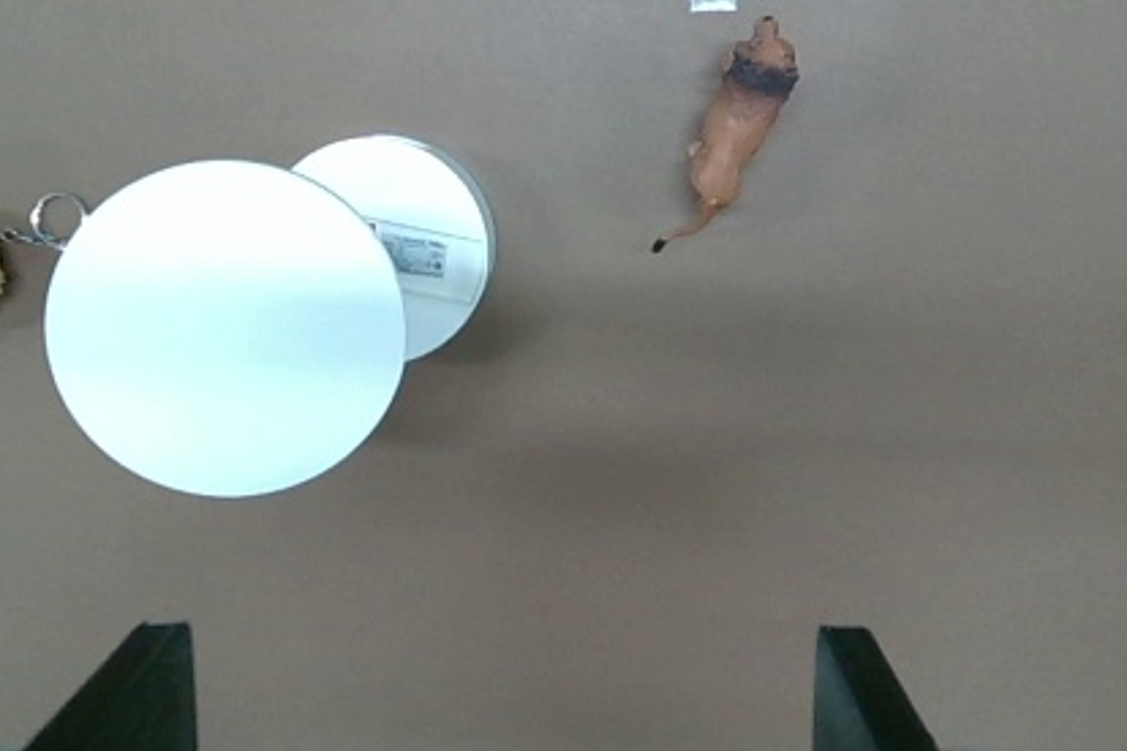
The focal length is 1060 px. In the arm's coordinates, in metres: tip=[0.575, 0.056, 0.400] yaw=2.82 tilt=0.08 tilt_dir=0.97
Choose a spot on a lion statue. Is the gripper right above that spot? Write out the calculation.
Lion statue: at (739, 121)
Going straight down, the gripper lands at: (571, 244)
Gap right in the image ≈ 0.083 m
Gap up in the image ≈ 0.065 m
Image right, in the arm's axes = (cos(yaw), sin(yaw)) = (cos(2.82), sin(2.82)) = (-0.949, 0.316)
Image up, in the arm's axes = (-sin(yaw), cos(yaw)) = (-0.316, -0.949)
Move = gap right × image right + gap up × image up = 0.083 × (-0.949, 0.316) + 0.065 × (-0.316, -0.949) = (-0.099, -0.035) m
Target = tip + move = (0.575, 0.056) + (-0.099, -0.035) = (0.476, 0.021) m
Length of the move = √((-0.099)² + (-0.035)²) = 0.105 m
Lined up (within 0.02 m)? 0.105 ≥ 0.02, so no
